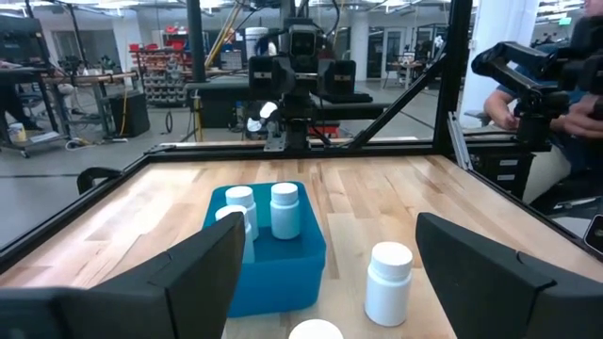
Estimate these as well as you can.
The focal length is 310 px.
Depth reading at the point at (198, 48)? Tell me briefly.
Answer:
About 1.01 m from the camera.
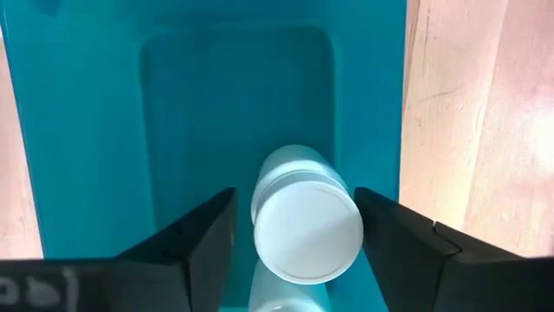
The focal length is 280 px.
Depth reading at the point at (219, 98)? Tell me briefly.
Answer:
About 0.16 m from the camera.
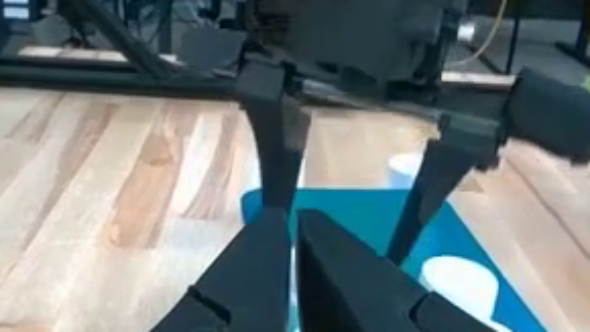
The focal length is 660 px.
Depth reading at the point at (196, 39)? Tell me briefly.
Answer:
About 0.30 m from the camera.
